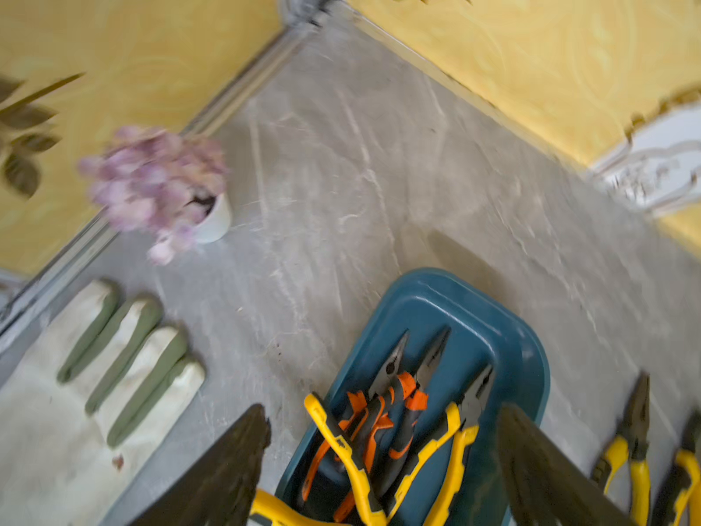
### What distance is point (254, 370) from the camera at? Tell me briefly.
Point (254, 370) sits 29.9 cm from the camera.

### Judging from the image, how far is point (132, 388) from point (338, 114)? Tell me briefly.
Point (132, 388) and point (338, 114) sit about 34.6 cm from each other.

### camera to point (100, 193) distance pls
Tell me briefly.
Measured from the camera, point (100, 193) is 22.9 cm away.

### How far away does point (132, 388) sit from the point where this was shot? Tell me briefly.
By my estimate, point (132, 388) is 28.6 cm from the camera.

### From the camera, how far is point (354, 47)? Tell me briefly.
Point (354, 47) appears at a camera distance of 40.1 cm.

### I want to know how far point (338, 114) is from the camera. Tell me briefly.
Measured from the camera, point (338, 114) is 37.4 cm away.

